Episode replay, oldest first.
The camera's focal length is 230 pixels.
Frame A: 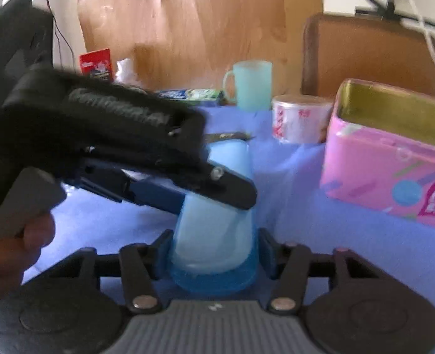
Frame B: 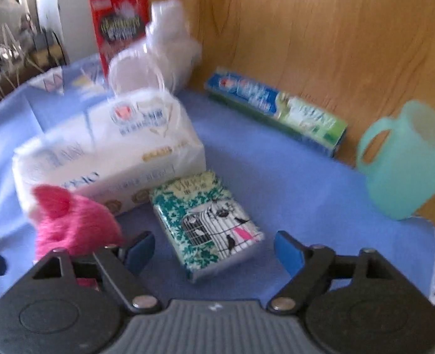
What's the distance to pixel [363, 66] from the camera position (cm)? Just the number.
19.7
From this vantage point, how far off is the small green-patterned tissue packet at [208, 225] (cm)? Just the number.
14.8
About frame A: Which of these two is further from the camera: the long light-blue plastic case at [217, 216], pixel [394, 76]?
pixel [394, 76]
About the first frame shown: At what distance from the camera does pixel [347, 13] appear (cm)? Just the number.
34.5
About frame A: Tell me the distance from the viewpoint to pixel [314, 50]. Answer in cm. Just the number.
40.0
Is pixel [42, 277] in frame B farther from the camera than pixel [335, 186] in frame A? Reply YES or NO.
NO.
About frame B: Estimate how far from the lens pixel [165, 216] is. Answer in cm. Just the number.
15.3
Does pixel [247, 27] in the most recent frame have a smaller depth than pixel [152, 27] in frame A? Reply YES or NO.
YES.
